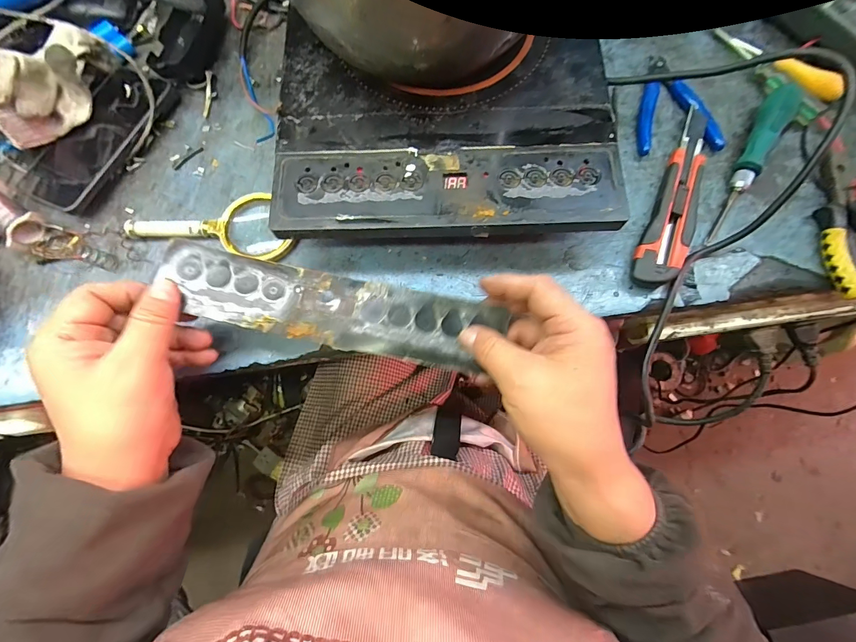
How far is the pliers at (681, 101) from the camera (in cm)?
37.5
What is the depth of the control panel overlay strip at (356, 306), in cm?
29.4
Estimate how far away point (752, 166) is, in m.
0.344
